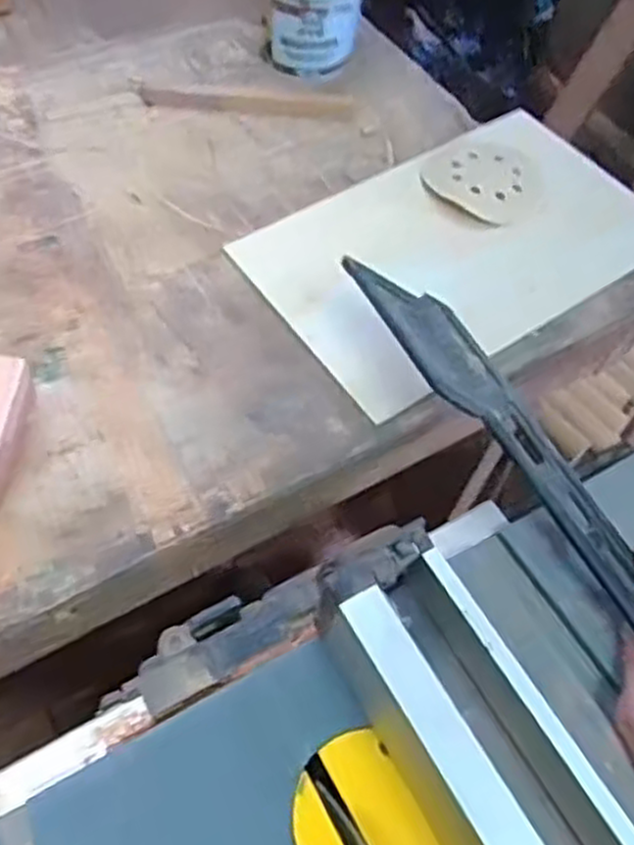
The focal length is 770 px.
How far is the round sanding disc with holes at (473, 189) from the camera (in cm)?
75.7
